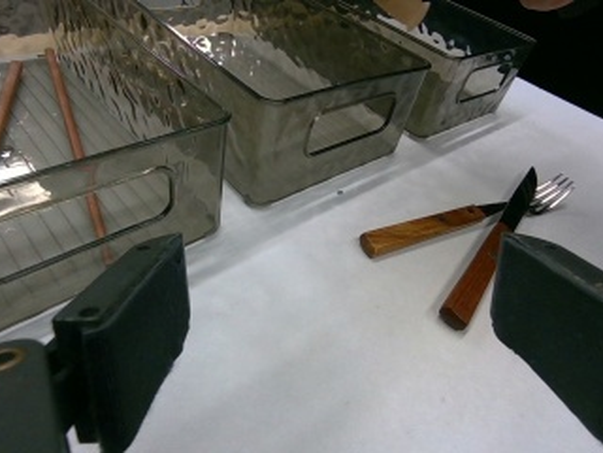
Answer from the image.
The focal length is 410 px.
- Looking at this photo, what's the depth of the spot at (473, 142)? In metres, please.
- Approx. 0.385 metres.
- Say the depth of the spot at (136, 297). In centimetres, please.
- Approx. 7.1 centimetres.
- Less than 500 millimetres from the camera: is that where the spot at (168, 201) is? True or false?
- True.
